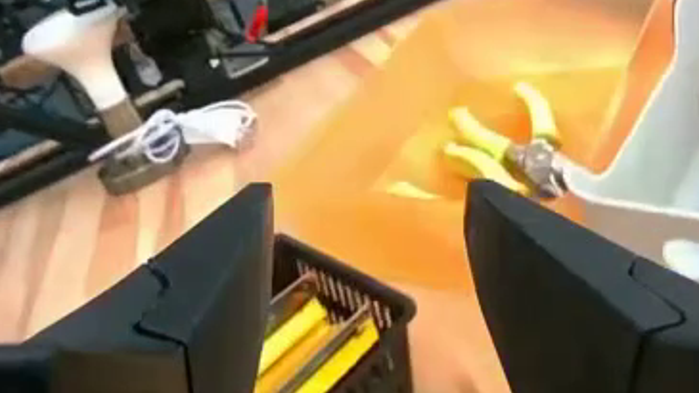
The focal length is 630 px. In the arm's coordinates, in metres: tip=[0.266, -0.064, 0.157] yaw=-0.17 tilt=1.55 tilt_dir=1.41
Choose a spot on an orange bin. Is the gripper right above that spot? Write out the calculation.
Orange bin: pixel (575, 37)
Where the gripper would land: below the picture
Gap right in the picture ≈ 0.139 m
Gap up in the picture ≈ 0.364 m
Picture right, in the arm's axes = (cos(yaw), sin(yaw)) = (cos(-0.17), sin(-0.17)) = (0.986, -0.169)
Picture up, in the arm's axes = (-sin(yaw), cos(yaw)) = (0.169, 0.986)
Move = gap right · picture right + gap up · picture up = 0.139 · (0.986, -0.169) + 0.364 · (0.169, 0.986) = (0.199, 0.335) m
Target = tip + move = (0.266, -0.064) + (0.199, 0.335) = (0.465, 0.271) m
Length of the move = √(0.199² + 0.335²) = 0.390 m
Lined up (within 0.02 m)? 0.390 ≥ 0.02, so no
